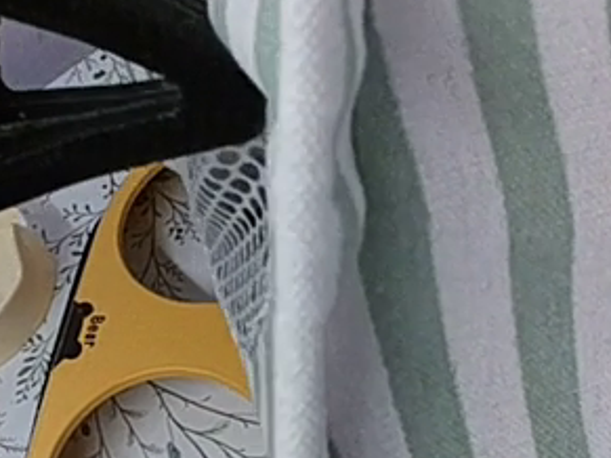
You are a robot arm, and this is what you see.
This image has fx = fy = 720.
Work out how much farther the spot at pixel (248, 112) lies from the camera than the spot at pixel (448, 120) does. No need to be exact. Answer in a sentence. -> Taking the spot at pixel (448, 120) as the reference, the spot at pixel (248, 112) is farther away by 0.03 m.
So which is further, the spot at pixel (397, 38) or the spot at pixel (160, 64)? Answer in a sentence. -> Between the spot at pixel (397, 38) and the spot at pixel (160, 64), the object deeper in the scene is the spot at pixel (160, 64).
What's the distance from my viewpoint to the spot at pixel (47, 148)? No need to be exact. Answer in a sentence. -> The camera is separated from the spot at pixel (47, 148) by 0.12 m.
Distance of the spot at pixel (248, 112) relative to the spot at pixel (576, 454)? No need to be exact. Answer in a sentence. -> A string stretched from the spot at pixel (576, 454) to the spot at pixel (248, 112) would measure 0.08 m.
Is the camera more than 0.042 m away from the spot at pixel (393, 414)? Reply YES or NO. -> YES.
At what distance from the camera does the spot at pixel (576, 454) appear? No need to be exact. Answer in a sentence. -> The spot at pixel (576, 454) sits 0.10 m from the camera.
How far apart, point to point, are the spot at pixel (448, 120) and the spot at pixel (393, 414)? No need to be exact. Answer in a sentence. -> A string stretched from the spot at pixel (448, 120) to the spot at pixel (393, 414) would measure 0.04 m.
